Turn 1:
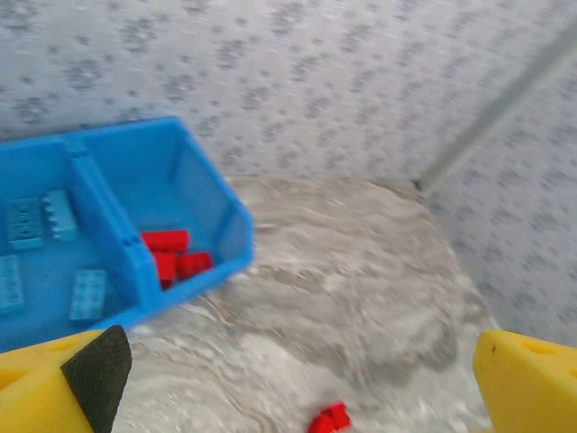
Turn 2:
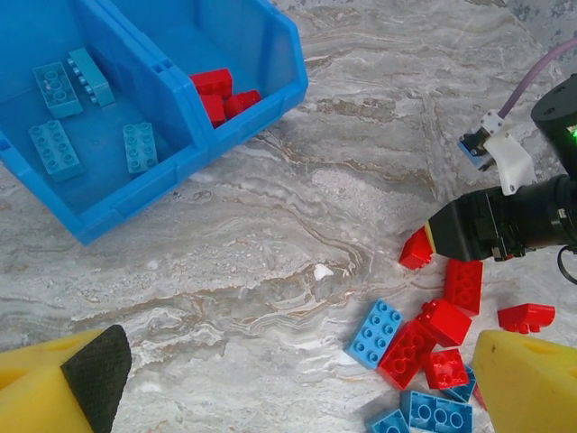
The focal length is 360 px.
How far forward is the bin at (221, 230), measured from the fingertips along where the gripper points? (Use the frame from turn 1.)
39.3 centimetres
